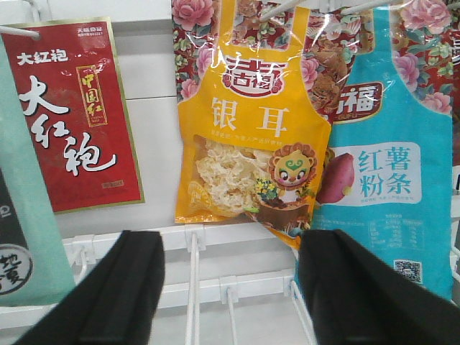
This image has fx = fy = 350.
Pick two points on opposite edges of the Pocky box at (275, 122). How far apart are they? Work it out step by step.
Physical span ≈ 18.4 cm
Endpoints: (178, 108), (329, 131)
Apparent span = √((329 − 178)² + (131 − 108)²) = 153 px
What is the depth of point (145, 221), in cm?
50.2
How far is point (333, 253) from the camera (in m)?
0.107
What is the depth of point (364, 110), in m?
0.384
